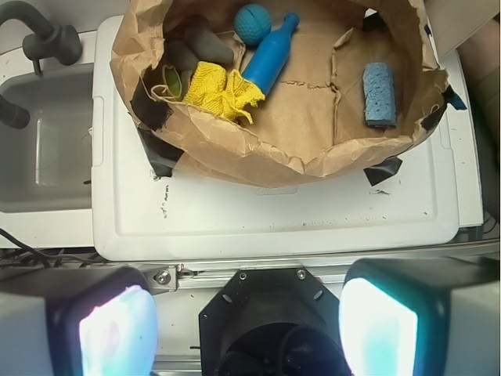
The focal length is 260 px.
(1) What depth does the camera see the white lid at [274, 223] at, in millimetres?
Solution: Its depth is about 277 mm.
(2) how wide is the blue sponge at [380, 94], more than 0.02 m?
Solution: yes
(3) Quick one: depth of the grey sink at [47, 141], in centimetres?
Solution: 37.6 cm or so.
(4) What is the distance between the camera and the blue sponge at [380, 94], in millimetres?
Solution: 257 mm, roughly.
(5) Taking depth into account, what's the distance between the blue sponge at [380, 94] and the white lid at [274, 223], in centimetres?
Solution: About 17.3 cm.
